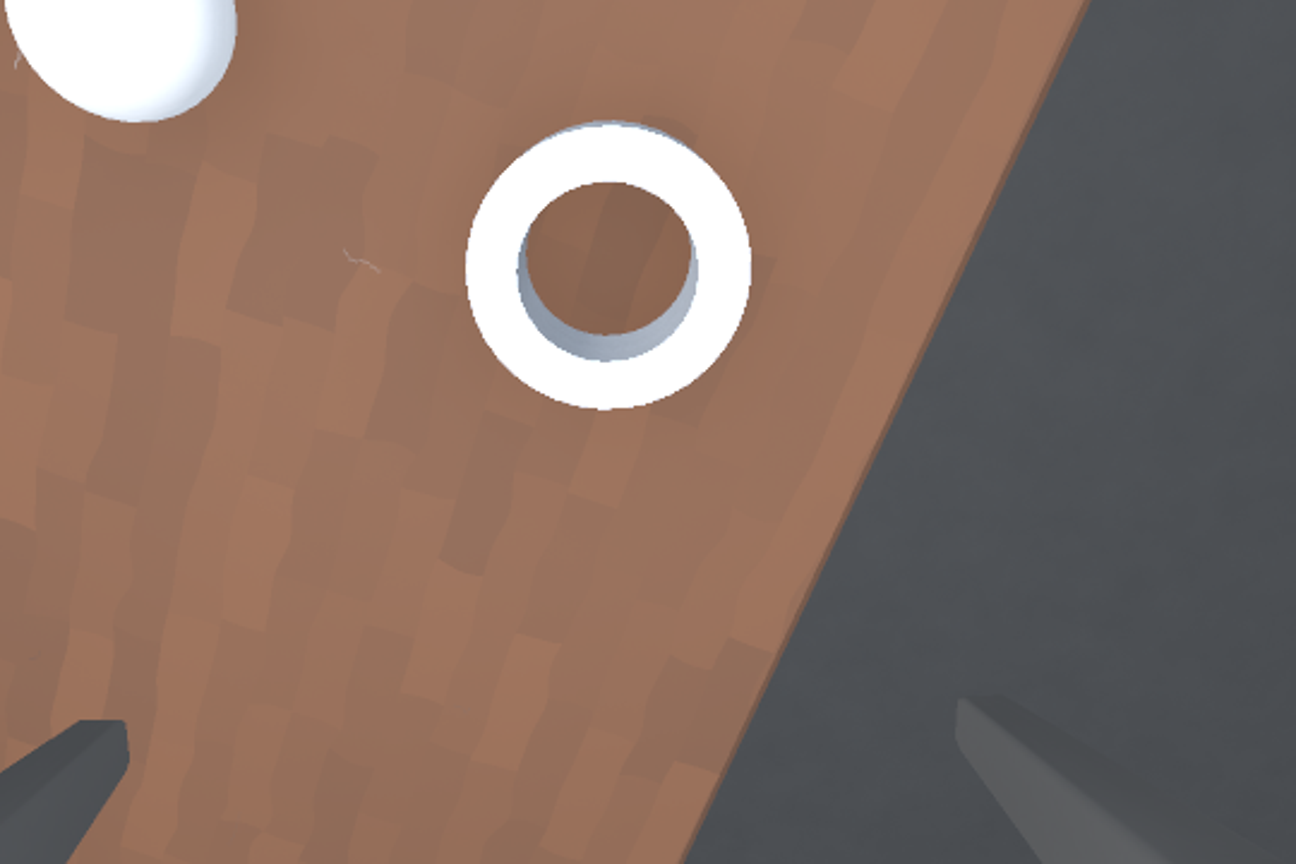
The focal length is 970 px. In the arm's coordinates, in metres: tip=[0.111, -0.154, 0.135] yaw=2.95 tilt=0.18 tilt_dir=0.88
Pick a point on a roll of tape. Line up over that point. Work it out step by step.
Roll of tape: pixel (639, 351)
Going straight down, the gripper lands at: (576, 439)
Offset right in the image: about 0.012 m
Offset up in the image: about 0.024 m
Image right, in the arm's axes = (cos(yaw), sin(yaw)) = (cos(2.95), sin(2.95)) = (-0.982, 0.190)
Image up, in the arm's axes = (-sin(yaw), cos(yaw)) = (-0.190, -0.982)
Move = offset right * image right + offset up * image up = 0.012 * (-0.982, 0.190) + 0.024 * (-0.190, -0.982) = (-0.016, -0.021) m
New position = tip + move = (0.111, -0.154) + (-0.016, -0.021) = (0.095, -0.175) m
Distance to move = sqrt((-0.016)^2 + (-0.021)^2) = 0.026 m
Lined up before the move (within 0.02 m)? 0.026 >= 0.02, so no
